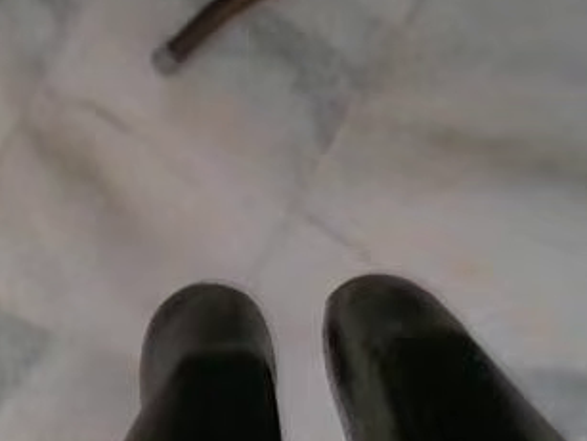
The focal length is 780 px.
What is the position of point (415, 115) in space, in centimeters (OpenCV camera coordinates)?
(10.4, -8.9, 69.5)

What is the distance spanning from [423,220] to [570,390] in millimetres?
183

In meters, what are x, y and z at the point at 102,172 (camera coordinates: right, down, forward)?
(-0.176, -0.043, 0.699)

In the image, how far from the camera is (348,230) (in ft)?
2.20

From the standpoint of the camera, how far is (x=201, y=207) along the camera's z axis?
0.68 m

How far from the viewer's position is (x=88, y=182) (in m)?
0.70

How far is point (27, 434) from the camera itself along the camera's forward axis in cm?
63.6

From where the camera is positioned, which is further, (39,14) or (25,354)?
(39,14)

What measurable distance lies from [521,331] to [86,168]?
0.41 m

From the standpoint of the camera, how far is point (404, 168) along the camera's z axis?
0.68 meters

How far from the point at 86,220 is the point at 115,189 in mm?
38

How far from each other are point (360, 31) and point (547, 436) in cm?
67.6

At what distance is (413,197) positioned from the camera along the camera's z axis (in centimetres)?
67.5

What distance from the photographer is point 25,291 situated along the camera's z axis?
2.205 feet

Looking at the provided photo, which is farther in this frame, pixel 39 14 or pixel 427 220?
pixel 39 14

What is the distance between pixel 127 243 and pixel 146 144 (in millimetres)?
94

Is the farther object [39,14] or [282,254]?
[39,14]

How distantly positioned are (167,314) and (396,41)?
0.65 m

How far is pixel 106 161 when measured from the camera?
0.70 meters

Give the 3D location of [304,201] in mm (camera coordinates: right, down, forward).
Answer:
(8, -15, 678)

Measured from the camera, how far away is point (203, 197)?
0.69 m
